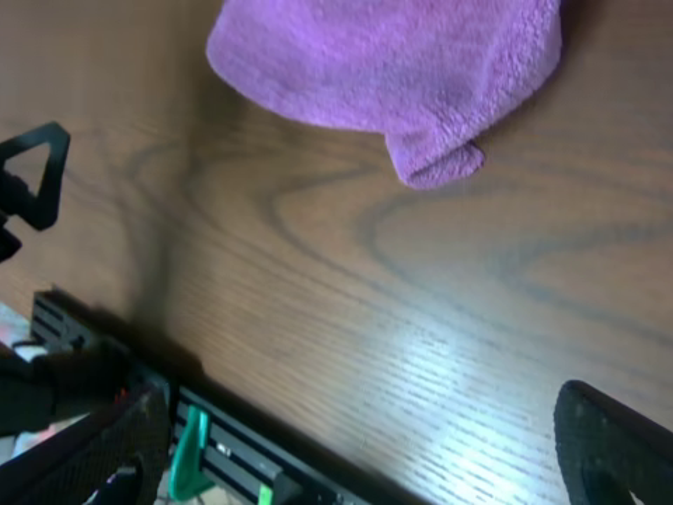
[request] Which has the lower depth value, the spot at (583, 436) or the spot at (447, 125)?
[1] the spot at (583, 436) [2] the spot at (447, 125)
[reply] 1
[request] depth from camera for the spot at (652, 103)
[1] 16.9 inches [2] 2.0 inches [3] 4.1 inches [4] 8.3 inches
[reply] 4
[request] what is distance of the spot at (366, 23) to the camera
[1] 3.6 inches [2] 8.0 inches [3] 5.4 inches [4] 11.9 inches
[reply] 4
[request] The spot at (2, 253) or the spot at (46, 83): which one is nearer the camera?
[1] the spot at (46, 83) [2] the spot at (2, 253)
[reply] 2
